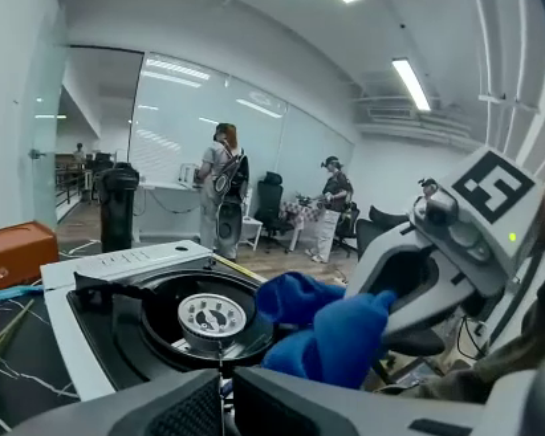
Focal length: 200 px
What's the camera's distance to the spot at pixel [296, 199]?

3.85 m

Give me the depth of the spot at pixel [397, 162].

3.98 m

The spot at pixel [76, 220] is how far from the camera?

2.37 m

